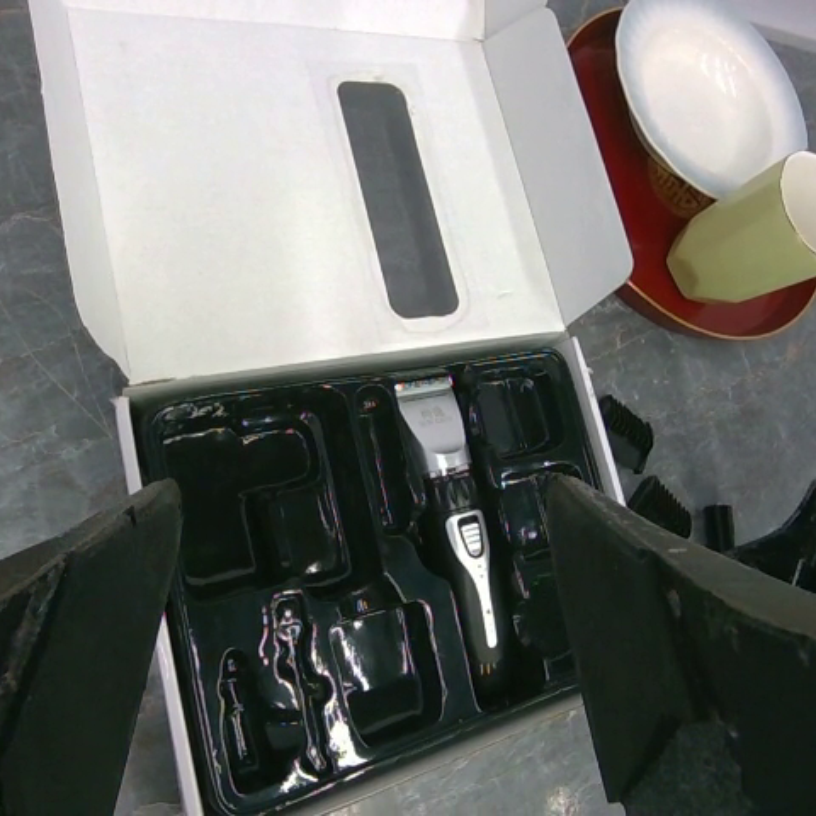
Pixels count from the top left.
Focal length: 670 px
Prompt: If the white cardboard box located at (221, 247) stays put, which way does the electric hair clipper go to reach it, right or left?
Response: left

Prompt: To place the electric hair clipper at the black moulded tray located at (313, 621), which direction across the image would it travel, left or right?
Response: left

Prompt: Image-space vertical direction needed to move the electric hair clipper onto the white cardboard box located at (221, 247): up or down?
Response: up

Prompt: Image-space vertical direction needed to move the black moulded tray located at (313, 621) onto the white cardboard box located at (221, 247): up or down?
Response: up

